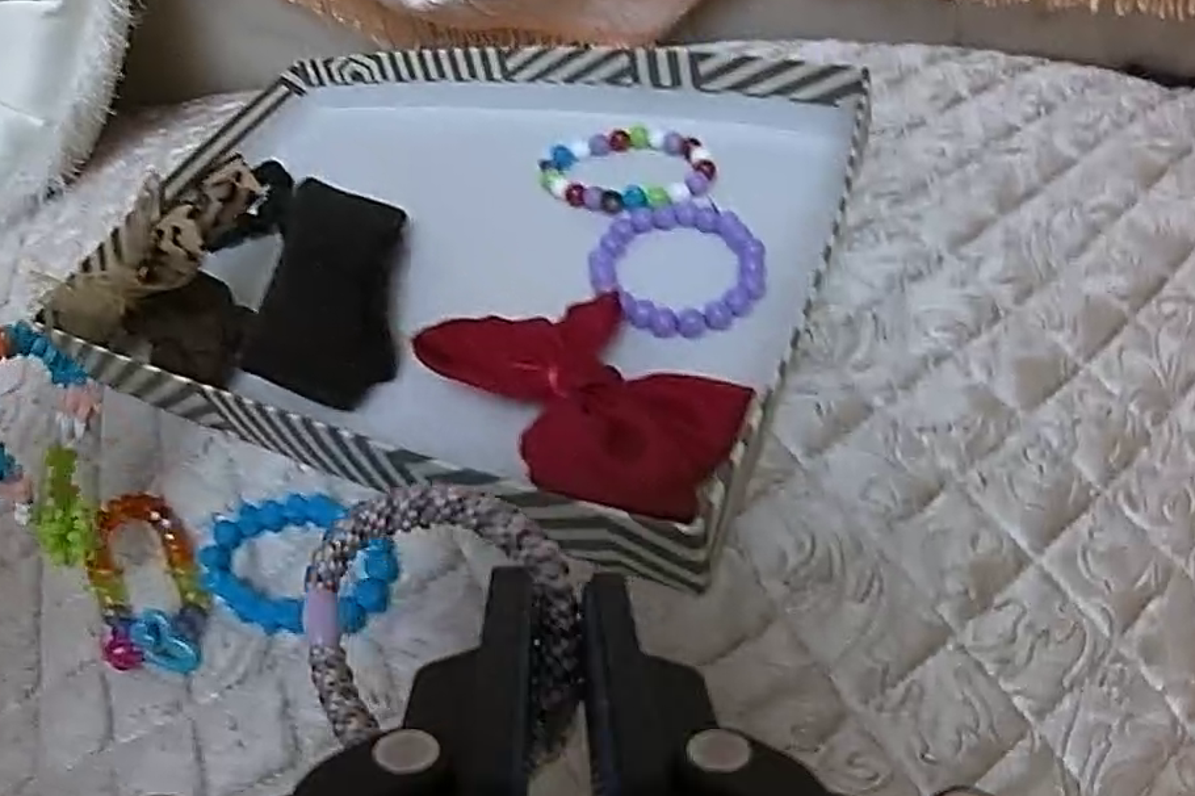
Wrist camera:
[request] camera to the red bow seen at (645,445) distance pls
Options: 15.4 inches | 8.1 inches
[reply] 8.1 inches
